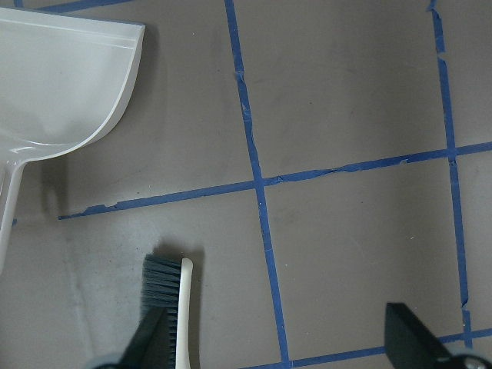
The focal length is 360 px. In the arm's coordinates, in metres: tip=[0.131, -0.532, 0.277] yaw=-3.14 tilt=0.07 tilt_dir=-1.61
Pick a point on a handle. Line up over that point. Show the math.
Handle: pixel (12, 169)
Where the gripper would land: (257, 221)
Error right in the picture: about -0.268 m
Error up in the picture: about 0.070 m
Picture right, in the arm's axes = (cos(yaw), sin(yaw)) = (cos(-3.14), sin(-3.14)) = (-1.000, -0.002)
Picture up, in the arm's axes = (-sin(yaw), cos(yaw)) = (0.002, -1.000)
Move = error right * picture right + error up * picture up = -0.268 * (-1.000, -0.002) + 0.070 * (0.002, -1.000) = (0.268, -0.069) m
Goal = tip + move = (0.131, -0.532) + (0.268, -0.069) = (0.399, -0.601) m
Distance to move = sqrt(0.268^2 + (-0.069)^2) = 0.277 m
Lined up before moving (within 0.02 m)? 0.277 >= 0.02, so no
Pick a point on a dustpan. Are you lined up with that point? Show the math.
Dustpan: pixel (69, 68)
Where the gripper would land: (257, 221)
Error right in the picture: about -0.219 m
Error up in the picture: about 0.188 m
Picture right, in the arm's axes = (cos(yaw), sin(yaw)) = (cos(-3.14), sin(-3.14)) = (-1.000, -0.002)
Picture up, in the arm's axes = (-sin(yaw), cos(yaw)) = (0.002, -1.000)
Move = error right * picture right + error up * picture up = -0.219 * (-1.000, -0.002) + 0.188 * (0.002, -1.000) = (0.219, -0.188) m
Goal = tip + move = (0.131, -0.532) + (0.219, -0.188) = (0.350, -0.720) m
Distance to move = sqrt(0.219^2 + (-0.188)^2) = 0.289 m
Lined up (within 0.02 m)? 0.289 >= 0.02, so no
